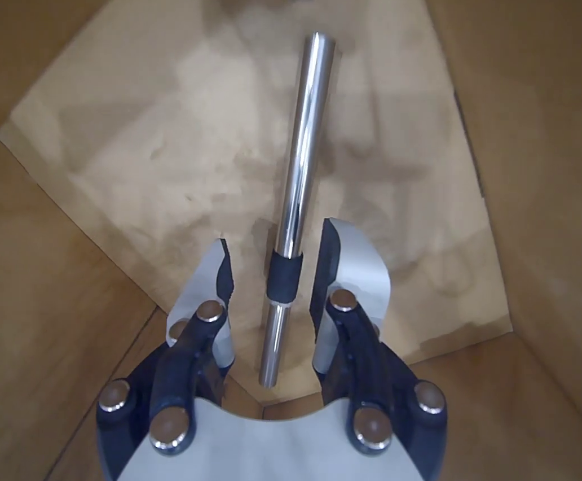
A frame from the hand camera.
Point to the open brown cardboard box, then give the depth in m. If something is missing from the image, reply "absent".
(x=552, y=157), 0.083 m

What's the depth to pixel (x=166, y=396)? [m]
0.063

Check whether pixel (x=364, y=270) lies at a greater depth than pixel (x=335, y=73).
nope

